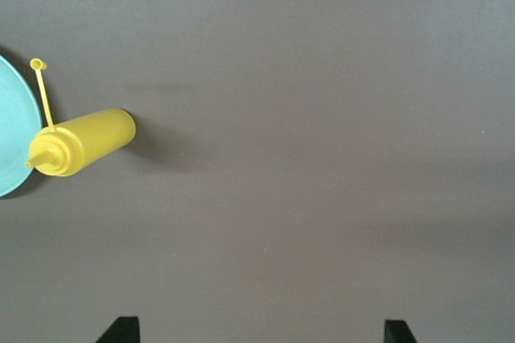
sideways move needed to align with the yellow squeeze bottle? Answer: 0.190 m to the left.
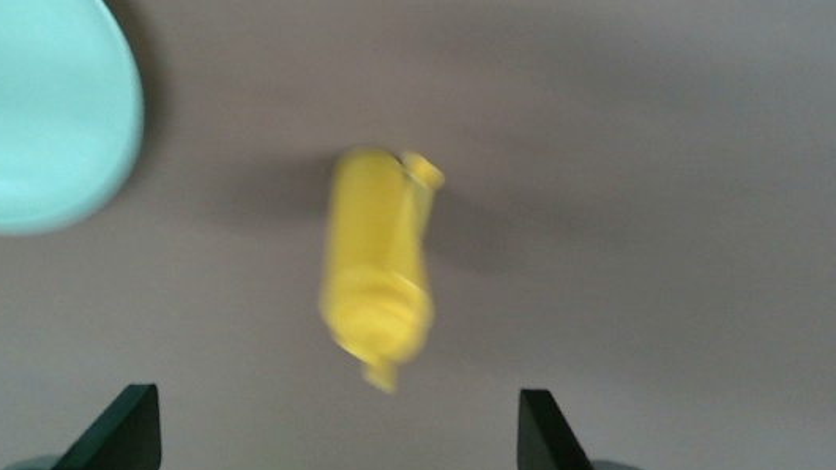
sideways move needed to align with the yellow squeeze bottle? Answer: 0.008 m to the right.
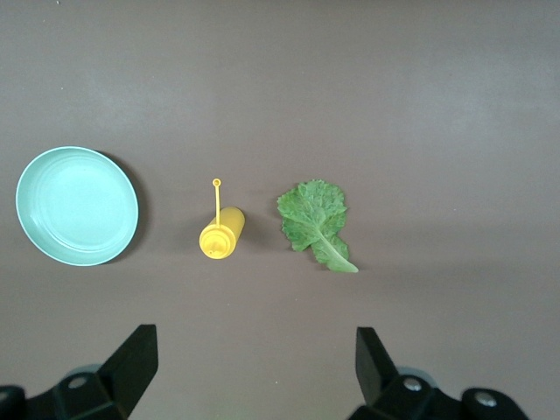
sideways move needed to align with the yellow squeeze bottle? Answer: 0.066 m to the left.
